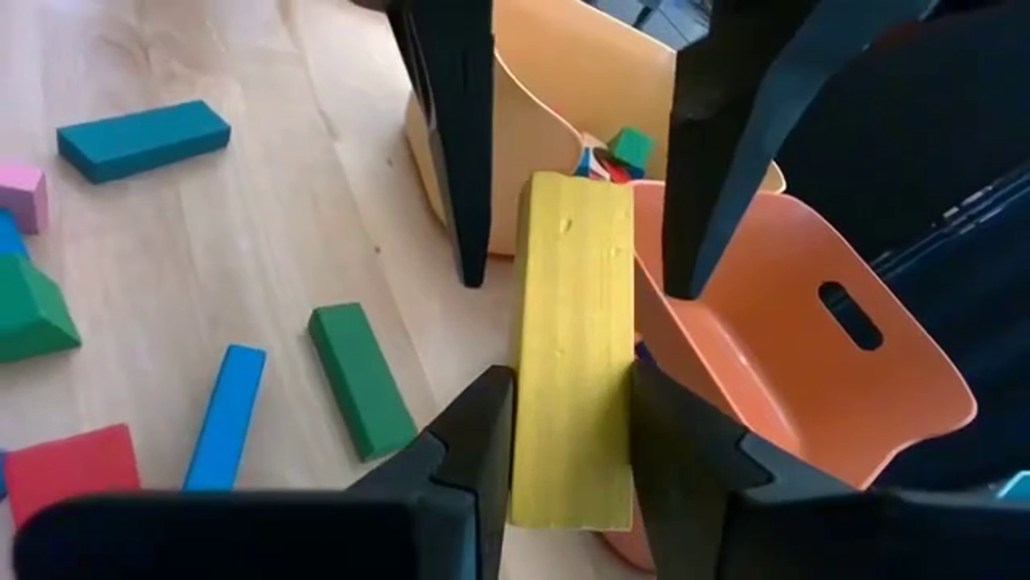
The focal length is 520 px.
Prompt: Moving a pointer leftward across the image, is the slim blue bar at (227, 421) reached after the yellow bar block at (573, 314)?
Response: yes

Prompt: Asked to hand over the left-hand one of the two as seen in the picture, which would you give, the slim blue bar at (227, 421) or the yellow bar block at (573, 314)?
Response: the slim blue bar

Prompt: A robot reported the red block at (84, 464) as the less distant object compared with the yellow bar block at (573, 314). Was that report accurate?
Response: no

